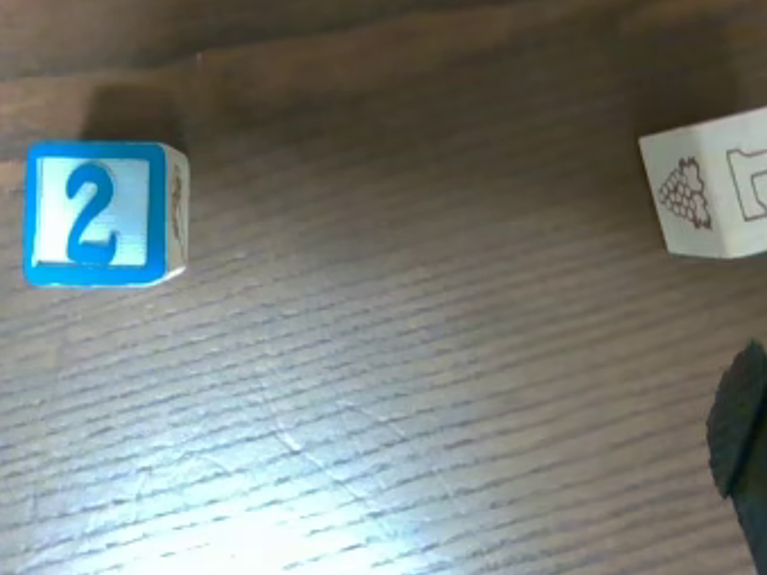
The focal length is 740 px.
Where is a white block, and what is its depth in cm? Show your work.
Location: (745, 170)
Opposite edges: (731, 118), (764, 250)
Apparent size = sqrt((764 - 731)^2 + (250 - 118)^2) = 136 px
True size ≈ 3.0 cm
Distance from the camera = focal length * true size / apparent size = 740 * 3.0 / 136 = 16.3 cm
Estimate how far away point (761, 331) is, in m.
0.189
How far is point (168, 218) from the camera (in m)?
0.157
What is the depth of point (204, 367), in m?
0.184
